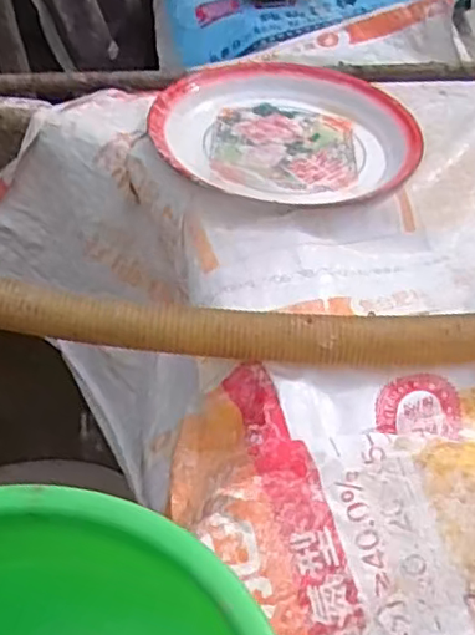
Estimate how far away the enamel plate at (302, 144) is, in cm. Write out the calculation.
Edge pixels: (149, 109), (424, 153)
True size ≈ 38.8 cm
Size in pixels = sqrt((424 - 149)^2 + (153 - 109)^2) = 278 px
Focal length ≈ 750 px
Distance = focal length * true size / size in pixels = 750 * 38.8 / 278 = 104.7 cm
